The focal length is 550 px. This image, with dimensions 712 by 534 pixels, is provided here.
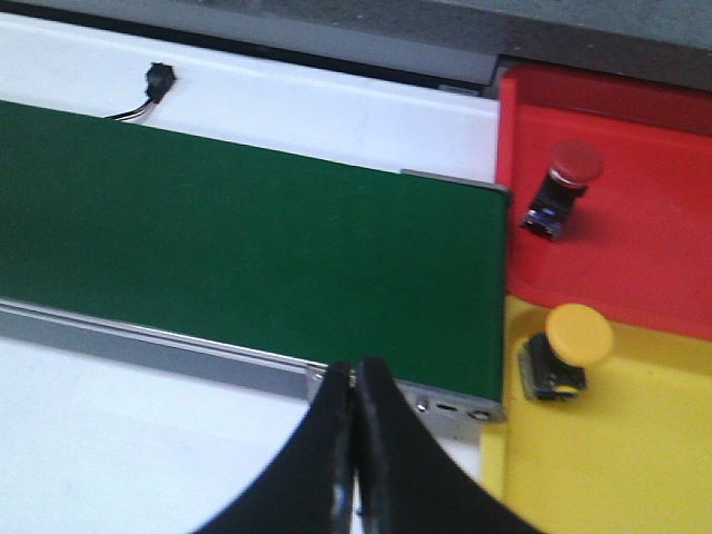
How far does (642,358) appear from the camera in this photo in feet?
1.269

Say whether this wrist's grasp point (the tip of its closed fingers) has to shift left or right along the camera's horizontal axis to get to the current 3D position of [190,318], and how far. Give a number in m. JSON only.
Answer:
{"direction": "left", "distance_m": 0.097}

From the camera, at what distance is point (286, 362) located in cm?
31.4

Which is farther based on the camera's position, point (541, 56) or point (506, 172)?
point (541, 56)

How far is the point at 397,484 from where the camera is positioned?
2.74 inches

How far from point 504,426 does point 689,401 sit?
0.143 meters

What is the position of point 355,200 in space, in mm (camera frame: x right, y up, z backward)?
(2, 36, -370)

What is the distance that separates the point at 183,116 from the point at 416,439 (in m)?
0.474

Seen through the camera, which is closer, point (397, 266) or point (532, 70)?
point (397, 266)

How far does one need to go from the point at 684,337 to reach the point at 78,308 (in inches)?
15.12

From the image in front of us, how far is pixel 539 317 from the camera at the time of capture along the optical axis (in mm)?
383

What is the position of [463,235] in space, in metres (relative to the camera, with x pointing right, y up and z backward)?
(0.073, 0.012, -0.361)

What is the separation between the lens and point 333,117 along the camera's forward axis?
0.509 m

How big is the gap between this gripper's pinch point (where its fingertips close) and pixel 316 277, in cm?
22.3

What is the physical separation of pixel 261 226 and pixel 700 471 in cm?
32.1

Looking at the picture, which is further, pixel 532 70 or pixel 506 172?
pixel 532 70

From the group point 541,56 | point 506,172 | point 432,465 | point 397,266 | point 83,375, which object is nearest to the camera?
point 432,465

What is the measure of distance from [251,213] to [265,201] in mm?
12

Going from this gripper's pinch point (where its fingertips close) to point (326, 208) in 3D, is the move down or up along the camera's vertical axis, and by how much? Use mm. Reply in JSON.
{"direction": "up", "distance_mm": 62}

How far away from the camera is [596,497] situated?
34.0 centimetres

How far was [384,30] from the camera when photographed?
491 millimetres

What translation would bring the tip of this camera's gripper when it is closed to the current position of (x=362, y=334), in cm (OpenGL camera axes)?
(0.3, -1.5, -20.3)

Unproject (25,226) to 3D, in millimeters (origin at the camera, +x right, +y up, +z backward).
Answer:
(-206, 17, -348)

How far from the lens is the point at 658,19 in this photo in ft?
1.504

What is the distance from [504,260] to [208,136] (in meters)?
0.284

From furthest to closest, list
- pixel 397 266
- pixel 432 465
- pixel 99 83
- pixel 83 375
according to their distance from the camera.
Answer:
pixel 99 83 → pixel 83 375 → pixel 397 266 → pixel 432 465

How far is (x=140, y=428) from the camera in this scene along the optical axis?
0.351 meters
